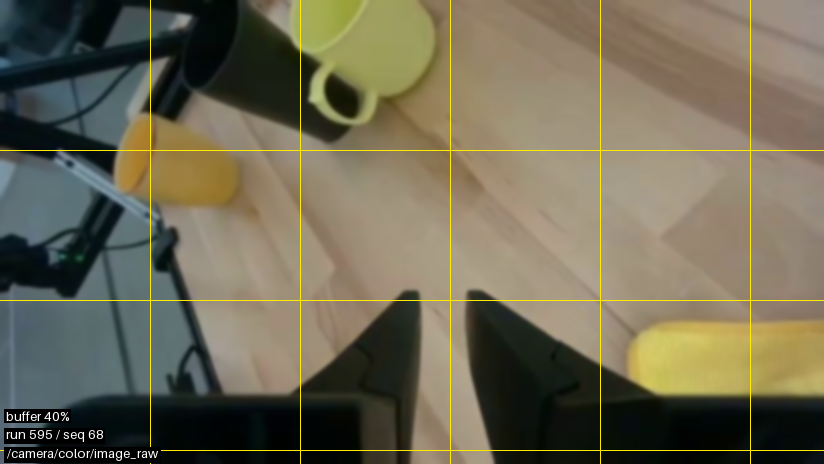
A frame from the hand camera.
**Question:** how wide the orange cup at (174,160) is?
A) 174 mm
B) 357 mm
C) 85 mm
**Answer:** C

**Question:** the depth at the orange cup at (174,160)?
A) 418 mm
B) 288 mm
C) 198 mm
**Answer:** A

